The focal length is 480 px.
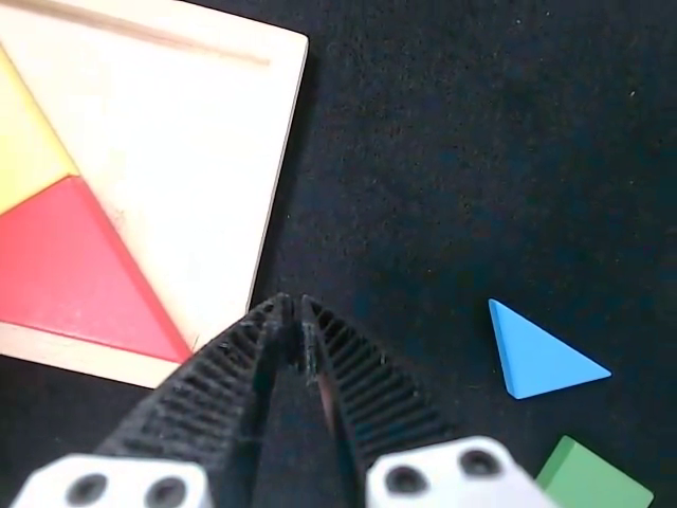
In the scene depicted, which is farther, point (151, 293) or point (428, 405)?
point (151, 293)

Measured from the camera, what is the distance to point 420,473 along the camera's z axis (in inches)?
2.99

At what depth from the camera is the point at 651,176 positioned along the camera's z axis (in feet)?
0.560

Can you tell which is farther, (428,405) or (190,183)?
(190,183)

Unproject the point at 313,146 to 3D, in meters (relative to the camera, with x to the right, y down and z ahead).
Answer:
(-0.006, -0.034, 0.162)

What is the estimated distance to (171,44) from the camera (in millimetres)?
157

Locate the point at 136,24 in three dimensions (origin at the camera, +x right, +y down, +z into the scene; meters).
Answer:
(-0.063, -0.072, 0.156)

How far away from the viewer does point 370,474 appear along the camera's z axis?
0.076 m

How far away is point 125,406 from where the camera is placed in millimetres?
161

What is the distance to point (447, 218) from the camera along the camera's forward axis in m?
0.166

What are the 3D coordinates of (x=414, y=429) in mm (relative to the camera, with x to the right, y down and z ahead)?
(15, 33, 86)

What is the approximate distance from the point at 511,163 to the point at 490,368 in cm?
7.2

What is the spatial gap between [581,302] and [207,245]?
0.131 meters

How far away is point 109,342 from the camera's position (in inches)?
6.17

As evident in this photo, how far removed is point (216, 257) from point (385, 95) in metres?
0.079

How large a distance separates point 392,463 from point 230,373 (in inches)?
1.54

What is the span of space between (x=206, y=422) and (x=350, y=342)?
38 mm

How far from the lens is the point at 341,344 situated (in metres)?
0.113

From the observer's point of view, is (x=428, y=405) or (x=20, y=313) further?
(x=20, y=313)

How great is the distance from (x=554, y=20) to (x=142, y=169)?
0.149 meters

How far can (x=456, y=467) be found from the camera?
76mm
